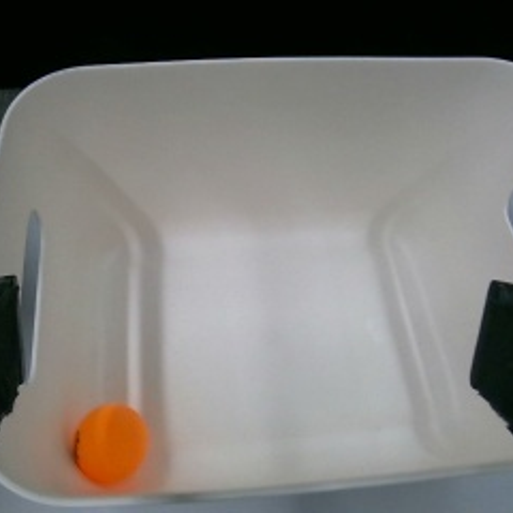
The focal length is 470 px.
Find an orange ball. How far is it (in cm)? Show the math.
Position in the image: (112, 434)
Opposite edges: (112, 405), (112, 484)
Size in pixels = 484 − 405 = 79 px
Actual size ≈ 4.0 cm
Distance = focal length × actual size / size in pixels = 470 × 4.0 / 79 = 23.8 cm
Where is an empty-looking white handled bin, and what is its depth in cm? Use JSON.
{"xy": [249, 229], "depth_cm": 33.5}
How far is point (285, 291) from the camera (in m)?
0.324
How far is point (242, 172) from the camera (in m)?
0.290
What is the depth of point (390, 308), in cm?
32.0
